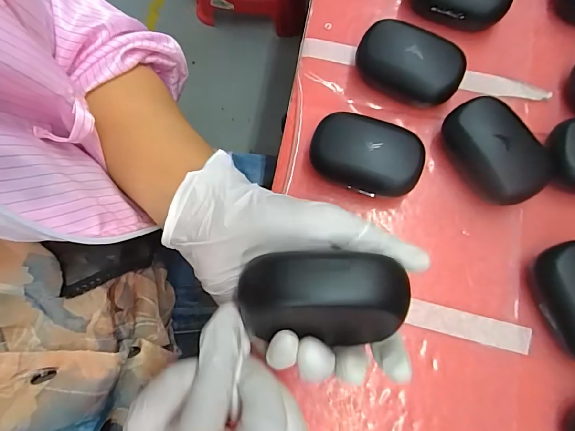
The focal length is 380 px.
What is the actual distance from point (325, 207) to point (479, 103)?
0.568 ft

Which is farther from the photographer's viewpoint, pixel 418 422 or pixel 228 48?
pixel 228 48

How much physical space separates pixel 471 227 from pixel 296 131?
164mm

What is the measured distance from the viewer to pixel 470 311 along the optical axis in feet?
0.937

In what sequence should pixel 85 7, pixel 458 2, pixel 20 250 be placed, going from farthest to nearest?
pixel 458 2
pixel 85 7
pixel 20 250

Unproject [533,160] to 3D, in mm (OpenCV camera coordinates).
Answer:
(184, -41, 283)

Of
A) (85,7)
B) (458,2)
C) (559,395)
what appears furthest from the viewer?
(458,2)

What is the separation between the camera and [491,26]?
33.0cm

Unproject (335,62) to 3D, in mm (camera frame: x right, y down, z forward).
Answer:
(43, -138, 341)

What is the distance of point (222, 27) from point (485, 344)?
1.278m

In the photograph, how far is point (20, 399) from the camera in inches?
7.08

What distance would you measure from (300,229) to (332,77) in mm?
196

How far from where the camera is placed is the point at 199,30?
1.283 metres

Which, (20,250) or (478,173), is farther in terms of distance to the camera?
(478,173)

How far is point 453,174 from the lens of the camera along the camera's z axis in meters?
0.310

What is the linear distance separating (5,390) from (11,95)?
141 mm

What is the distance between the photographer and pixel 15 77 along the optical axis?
17.0cm

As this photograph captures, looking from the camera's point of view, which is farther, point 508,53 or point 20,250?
point 508,53

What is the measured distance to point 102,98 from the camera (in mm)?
244

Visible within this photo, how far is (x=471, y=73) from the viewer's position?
1.075ft

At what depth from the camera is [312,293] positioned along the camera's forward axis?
175 mm

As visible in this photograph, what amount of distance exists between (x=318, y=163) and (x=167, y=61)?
0.455ft

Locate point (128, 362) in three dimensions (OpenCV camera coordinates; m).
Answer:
(-0.104, 0.096, 0.247)
